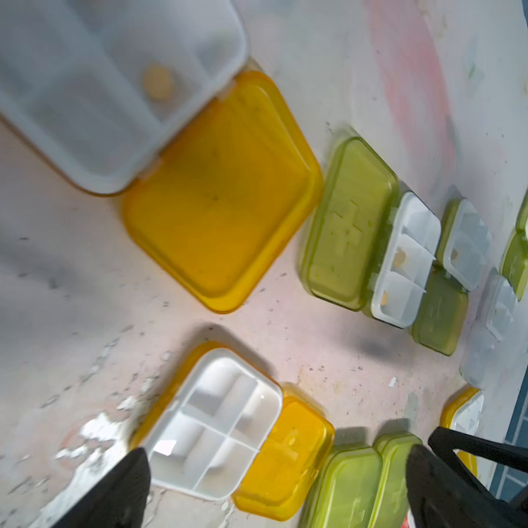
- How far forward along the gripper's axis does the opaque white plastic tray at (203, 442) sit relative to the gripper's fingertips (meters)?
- 0.047 m
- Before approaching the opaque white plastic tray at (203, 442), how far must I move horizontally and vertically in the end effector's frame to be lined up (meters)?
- 0.041 m to the left, then 0.060 m down
